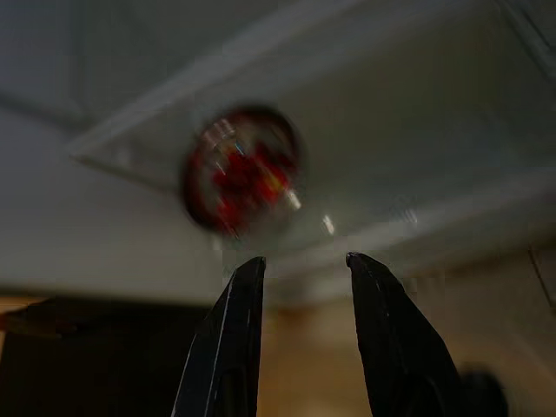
<question>How far does the spot at pixel [389, 297] lie from the point of view of this shot? (in mm) Number only.</question>
<answer>83</answer>
<question>The spot at pixel [195, 350] vs the spot at pixel [130, 164], which is nearer the lens?</question>
<answer>spot at pixel [195, 350]</answer>
<question>Is the camera more than 200 mm away from the spot at pixel [241, 287]? Write 1 for yes and 0 for no.</question>
<answer>0</answer>
<question>how far away is the spot at pixel [418, 339] from the camera in this shot
(in mm) Number only.</question>
<answer>72</answer>
<question>camera to the spot at pixel [412, 332] distance pls
(in mm) Number only.</question>
<answer>74</answer>
<question>Range to the spot at pixel [408, 353]? (in mm) Number only.</question>
<answer>69</answer>
